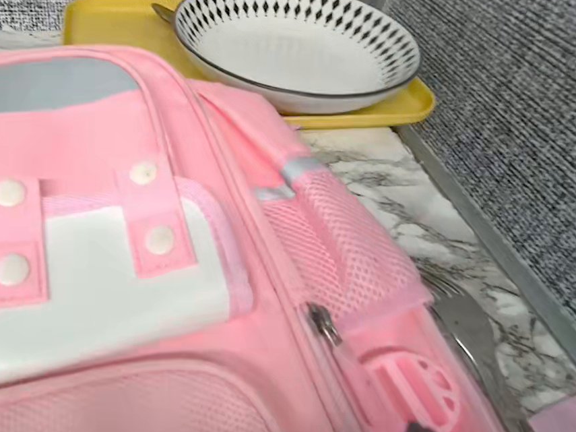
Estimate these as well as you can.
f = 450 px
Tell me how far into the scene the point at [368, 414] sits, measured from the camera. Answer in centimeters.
Approximately 16.5 centimeters
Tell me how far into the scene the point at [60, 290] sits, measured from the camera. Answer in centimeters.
Approximately 14.9 centimeters
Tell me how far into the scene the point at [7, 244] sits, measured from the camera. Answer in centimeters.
Approximately 15.1 centimeters
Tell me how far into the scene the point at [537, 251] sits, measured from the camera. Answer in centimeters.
Approximately 37.1 centimeters
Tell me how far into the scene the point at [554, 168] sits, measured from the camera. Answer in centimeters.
Approximately 36.4 centimeters
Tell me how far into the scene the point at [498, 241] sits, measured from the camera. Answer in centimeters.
Approximately 33.8 centimeters
